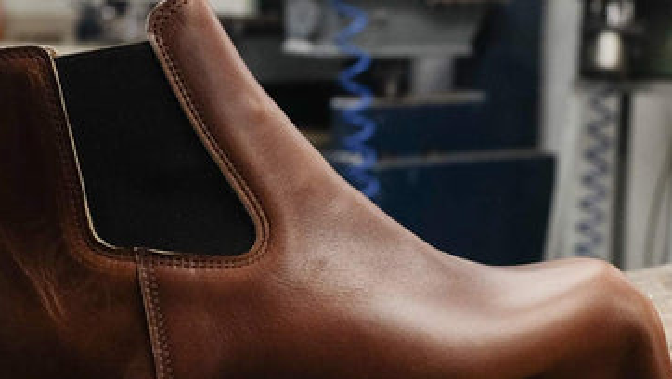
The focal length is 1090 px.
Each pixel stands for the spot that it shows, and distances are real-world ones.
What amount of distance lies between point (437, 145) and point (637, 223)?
2.36 ft

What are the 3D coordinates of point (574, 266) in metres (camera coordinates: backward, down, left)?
(-0.68, 0.05, -0.15)

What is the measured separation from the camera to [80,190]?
0.61 meters

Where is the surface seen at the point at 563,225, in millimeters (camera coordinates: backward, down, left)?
(-3245, 108, -674)

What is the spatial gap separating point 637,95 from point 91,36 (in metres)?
2.50

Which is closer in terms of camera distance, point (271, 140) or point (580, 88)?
point (271, 140)

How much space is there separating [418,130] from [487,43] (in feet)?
1.64

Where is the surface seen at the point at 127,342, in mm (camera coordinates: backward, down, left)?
(-609, 86, 117)

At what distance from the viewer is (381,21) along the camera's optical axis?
115 inches

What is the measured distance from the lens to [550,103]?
3.59 m

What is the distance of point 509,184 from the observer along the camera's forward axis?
3.32m

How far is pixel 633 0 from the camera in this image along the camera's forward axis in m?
3.00

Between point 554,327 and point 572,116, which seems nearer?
point 554,327

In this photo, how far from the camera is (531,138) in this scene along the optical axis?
355 cm

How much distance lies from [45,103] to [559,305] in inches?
12.3

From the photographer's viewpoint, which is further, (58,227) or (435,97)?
(435,97)

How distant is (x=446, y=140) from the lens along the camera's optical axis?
3.22 metres

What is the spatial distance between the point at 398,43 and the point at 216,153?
7.89 feet

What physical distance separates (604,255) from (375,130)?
3.09ft

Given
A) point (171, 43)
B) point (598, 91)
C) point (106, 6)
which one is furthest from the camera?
point (106, 6)

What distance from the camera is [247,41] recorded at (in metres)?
3.20

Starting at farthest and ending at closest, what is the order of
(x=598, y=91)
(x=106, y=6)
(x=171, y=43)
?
(x=106, y=6)
(x=598, y=91)
(x=171, y=43)

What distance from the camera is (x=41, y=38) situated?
467cm
